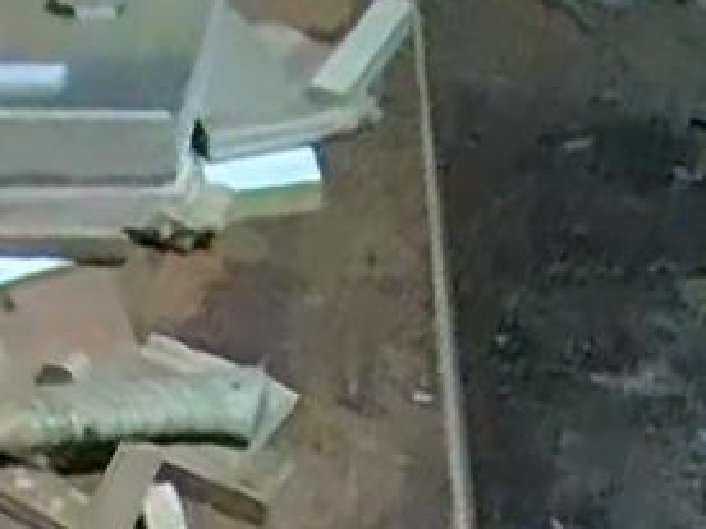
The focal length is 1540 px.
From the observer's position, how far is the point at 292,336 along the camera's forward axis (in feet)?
2.565

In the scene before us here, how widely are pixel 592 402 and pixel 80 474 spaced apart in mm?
1525

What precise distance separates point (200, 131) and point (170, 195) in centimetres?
7.9

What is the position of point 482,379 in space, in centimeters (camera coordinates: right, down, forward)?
(20.2, 18.0, 239.0)

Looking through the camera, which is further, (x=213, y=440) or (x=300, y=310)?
(x=300, y=310)

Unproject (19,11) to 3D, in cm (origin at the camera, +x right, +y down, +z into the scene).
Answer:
(-20.7, -15.7, 96.8)

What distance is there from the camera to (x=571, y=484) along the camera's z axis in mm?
2149

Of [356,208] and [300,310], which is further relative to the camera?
[356,208]

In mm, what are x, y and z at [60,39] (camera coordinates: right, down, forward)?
(-179, -138, 954)

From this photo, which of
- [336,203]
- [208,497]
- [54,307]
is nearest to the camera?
[208,497]

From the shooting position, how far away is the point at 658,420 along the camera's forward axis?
2106 mm

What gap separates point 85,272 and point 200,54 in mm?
172

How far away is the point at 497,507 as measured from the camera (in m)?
2.112

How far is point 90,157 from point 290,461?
0.213 metres

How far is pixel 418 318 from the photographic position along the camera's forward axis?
2.618ft

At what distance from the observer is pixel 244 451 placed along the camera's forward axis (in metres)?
0.671

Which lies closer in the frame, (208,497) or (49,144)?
(208,497)

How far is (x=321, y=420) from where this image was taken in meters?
0.724

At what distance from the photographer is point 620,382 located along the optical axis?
81.93 inches

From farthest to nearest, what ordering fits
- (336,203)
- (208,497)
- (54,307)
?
(336,203) > (54,307) > (208,497)

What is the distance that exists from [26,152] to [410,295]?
214 millimetres

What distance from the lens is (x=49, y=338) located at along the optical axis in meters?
0.742

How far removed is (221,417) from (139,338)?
123 mm
